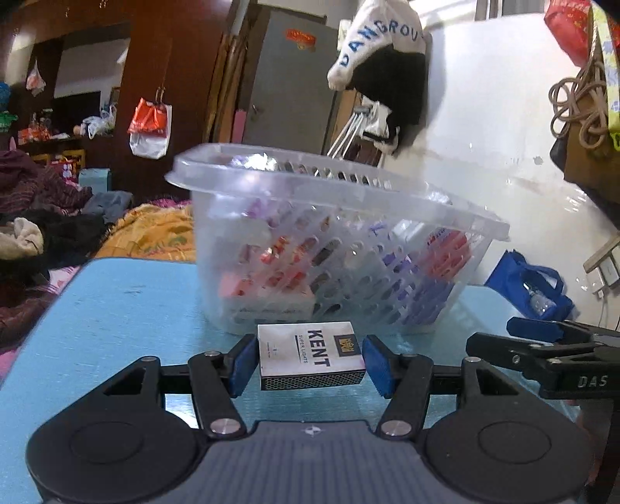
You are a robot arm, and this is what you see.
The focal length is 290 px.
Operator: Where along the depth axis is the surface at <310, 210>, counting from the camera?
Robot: It's roughly 17.3 cm from the lens.
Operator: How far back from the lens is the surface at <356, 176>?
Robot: I'd say 34.3 cm.
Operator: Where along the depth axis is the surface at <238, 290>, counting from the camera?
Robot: 20.2 cm, roughly.
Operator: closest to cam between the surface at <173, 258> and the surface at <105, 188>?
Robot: The closer one is the surface at <173, 258>.
